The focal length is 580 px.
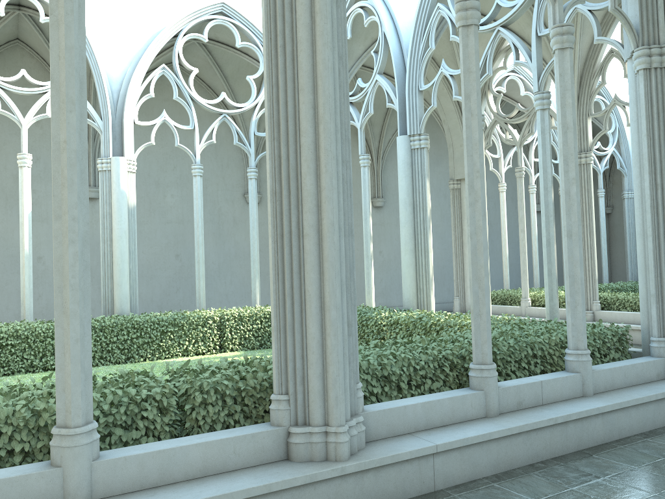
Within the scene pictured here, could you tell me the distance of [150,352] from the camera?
11.0m

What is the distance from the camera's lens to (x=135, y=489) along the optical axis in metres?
3.54

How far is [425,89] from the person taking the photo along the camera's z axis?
10.3 meters

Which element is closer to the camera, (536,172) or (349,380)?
(349,380)

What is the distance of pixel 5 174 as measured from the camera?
1439 cm

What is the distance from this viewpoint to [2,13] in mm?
10837

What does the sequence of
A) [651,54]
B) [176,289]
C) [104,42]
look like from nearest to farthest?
[651,54], [104,42], [176,289]

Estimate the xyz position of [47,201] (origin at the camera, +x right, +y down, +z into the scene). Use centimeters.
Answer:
(-735, -125, 1483)

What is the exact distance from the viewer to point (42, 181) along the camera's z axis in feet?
48.5

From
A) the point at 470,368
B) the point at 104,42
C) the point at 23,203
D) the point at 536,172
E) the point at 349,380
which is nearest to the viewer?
the point at 349,380

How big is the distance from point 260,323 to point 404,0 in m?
7.24

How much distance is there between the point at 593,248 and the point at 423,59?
580 cm

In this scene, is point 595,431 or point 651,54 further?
point 651,54

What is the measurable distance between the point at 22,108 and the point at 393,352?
13.5 metres

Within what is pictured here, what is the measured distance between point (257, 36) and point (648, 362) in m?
10.7

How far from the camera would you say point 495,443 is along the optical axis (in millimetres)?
4628

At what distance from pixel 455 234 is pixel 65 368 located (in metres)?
13.7

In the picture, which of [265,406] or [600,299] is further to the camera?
[600,299]

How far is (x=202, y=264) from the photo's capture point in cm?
1251

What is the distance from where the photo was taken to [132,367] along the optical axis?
10113mm

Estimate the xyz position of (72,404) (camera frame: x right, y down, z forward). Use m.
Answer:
(-1.53, 0.91, 3.39)

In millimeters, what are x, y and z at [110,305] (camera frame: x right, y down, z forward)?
(-4409, 1117, 11450)

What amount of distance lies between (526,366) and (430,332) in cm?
292
